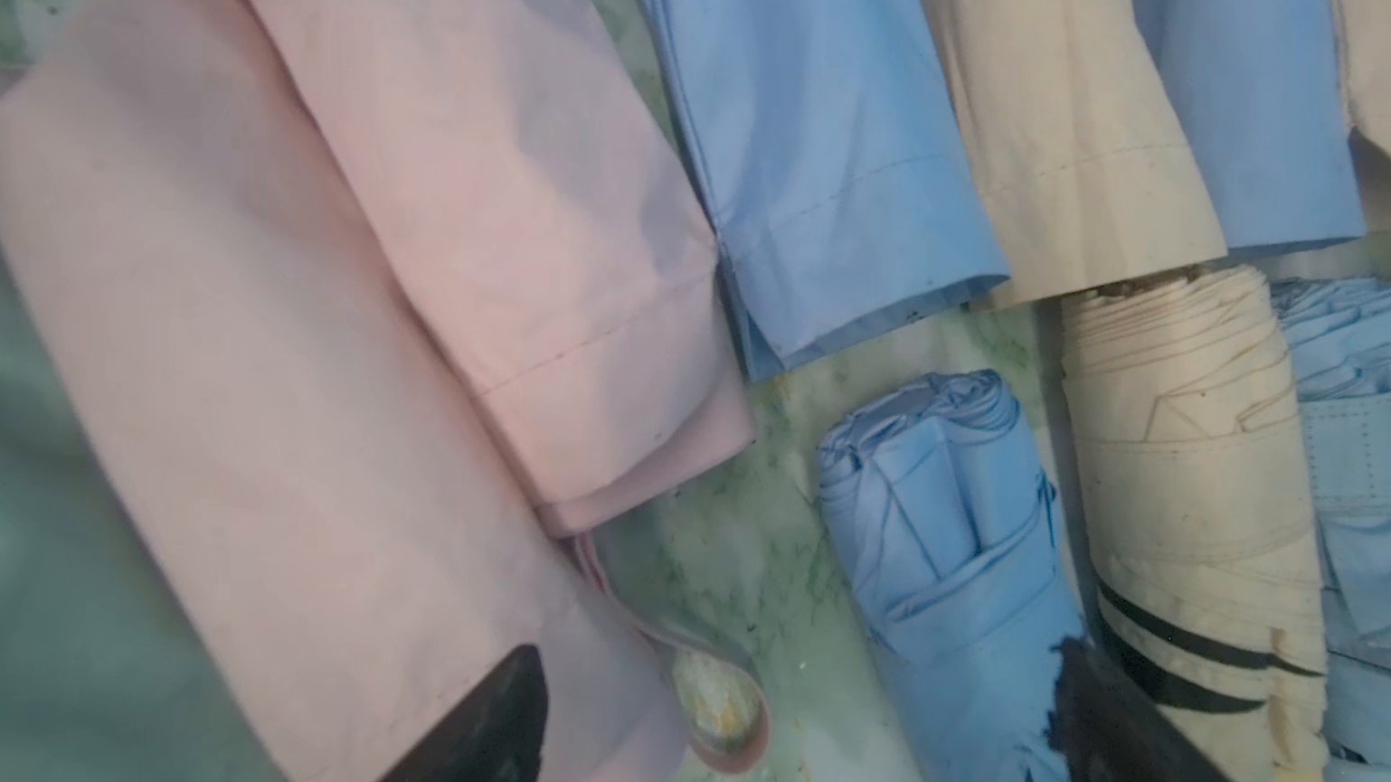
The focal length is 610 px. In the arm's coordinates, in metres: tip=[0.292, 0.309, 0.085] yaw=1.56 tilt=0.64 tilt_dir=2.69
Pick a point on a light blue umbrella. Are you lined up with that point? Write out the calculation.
Light blue umbrella: pixel (941, 501)
Spot straight below the gripper: (703, 565)
Error right in the image ≈ 0.048 m
Error up in the image ≈ 0.020 m
Image right, in the arm's axes = (cos(yaw), sin(yaw)) = (cos(1.56), sin(1.56)) = (0.011, 1.000)
Image up, in the arm's axes = (-sin(yaw), cos(yaw)) = (-1.000, 0.011)
Move = error right × image right + error up × image up = 0.048 × (0.011, 1.000) + 0.020 × (-1.000, 0.011) = (-0.019, 0.048) m
New position = tip + move = (0.292, 0.309) + (-0.019, 0.048) = (0.273, 0.357) m
Length of the move = √((-0.019)² + 0.048²) = 0.052 m
Lined up (within 0.02 m)? 0.052 ≥ 0.02, so no
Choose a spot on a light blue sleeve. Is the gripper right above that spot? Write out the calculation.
Light blue sleeve: pixel (809, 94)
Spot straight below the gripper: (703, 565)
Error right in the image ≈ 0.013 m
Error up in the image ≈ 0.103 m
Image right, in the arm's axes = (cos(yaw), sin(yaw)) = (cos(1.56), sin(1.56)) = (0.011, 1.000)
Image up, in the arm's axes = (-sin(yaw), cos(yaw)) = (-1.000, 0.011)
Move = error right × image right + error up × image up = 0.013 × (0.011, 1.000) + 0.103 × (-1.000, 0.011) = (-0.103, 0.014) m
New position = tip + move = (0.292, 0.309) + (-0.103, 0.014) = (0.189, 0.323) m
Length of the move = √((-0.103)² + 0.014²) = 0.104 m
Lined up (within 0.02 m)? 0.104 ≥ 0.02, so no
